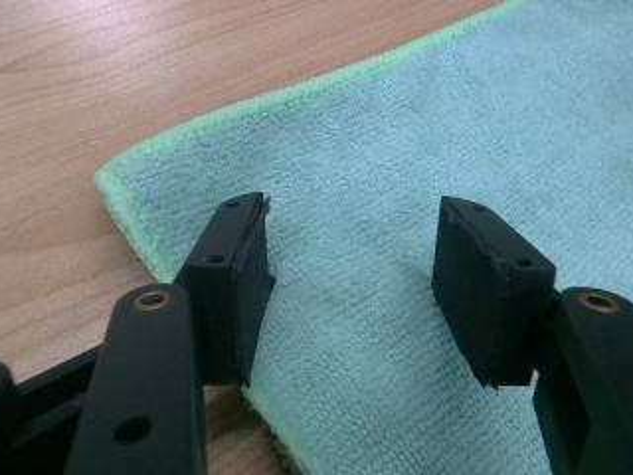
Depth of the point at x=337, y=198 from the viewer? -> The point at x=337, y=198 lies at roughly 10.8 cm from the camera.
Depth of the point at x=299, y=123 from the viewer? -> The point at x=299, y=123 lies at roughly 11.7 cm from the camera.
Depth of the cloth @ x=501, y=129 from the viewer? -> The cloth @ x=501, y=129 lies at roughly 13.6 cm from the camera.
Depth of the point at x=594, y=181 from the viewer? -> The point at x=594, y=181 lies at roughly 13.1 cm from the camera.
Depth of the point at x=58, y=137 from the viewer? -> The point at x=58, y=137 lies at roughly 12.0 cm from the camera.
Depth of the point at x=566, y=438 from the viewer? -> The point at x=566, y=438 lies at roughly 6.2 cm from the camera.
